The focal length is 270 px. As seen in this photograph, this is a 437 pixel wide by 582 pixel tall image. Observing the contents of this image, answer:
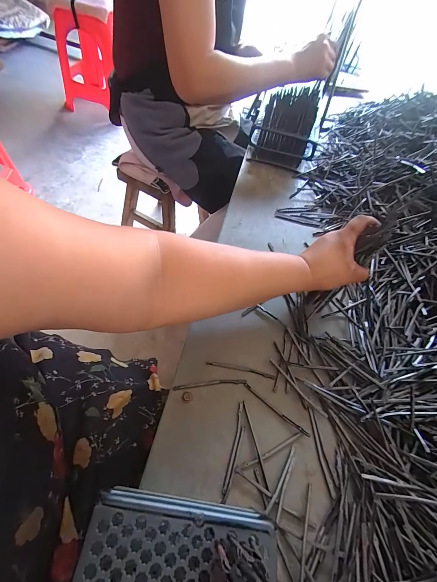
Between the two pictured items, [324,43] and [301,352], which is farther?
[324,43]

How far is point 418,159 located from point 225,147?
44.8 centimetres

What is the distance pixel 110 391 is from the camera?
0.351 m

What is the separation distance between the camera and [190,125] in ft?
2.332

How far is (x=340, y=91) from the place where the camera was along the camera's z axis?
3.247ft

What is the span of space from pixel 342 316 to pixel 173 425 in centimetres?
31.8

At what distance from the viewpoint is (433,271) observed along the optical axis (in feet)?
1.509

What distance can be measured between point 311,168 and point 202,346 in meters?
0.543

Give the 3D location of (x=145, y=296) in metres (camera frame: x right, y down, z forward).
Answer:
(-0.068, 0.005, 0.245)

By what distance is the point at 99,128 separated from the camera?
1470 millimetres

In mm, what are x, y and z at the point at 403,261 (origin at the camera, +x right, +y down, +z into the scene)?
(335, -53, 495)

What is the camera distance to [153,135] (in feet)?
2.302

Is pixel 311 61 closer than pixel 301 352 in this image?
No

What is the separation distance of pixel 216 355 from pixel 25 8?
97.62 inches

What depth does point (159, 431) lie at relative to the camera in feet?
1.023

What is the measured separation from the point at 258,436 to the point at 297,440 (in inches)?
1.91

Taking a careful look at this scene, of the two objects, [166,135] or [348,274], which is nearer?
[348,274]

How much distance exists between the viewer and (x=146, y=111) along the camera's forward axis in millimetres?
674

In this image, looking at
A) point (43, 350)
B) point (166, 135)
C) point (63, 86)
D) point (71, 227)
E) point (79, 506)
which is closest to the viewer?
point (71, 227)

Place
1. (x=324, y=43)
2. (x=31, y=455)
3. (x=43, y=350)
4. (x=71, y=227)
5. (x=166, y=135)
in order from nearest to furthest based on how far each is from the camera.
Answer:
(x=71, y=227) → (x=31, y=455) → (x=43, y=350) → (x=324, y=43) → (x=166, y=135)

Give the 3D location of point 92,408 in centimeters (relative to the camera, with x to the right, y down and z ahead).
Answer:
(-15.3, 14.2, 31.3)

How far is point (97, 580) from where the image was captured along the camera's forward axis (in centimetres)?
17.6

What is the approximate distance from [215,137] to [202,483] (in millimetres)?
794
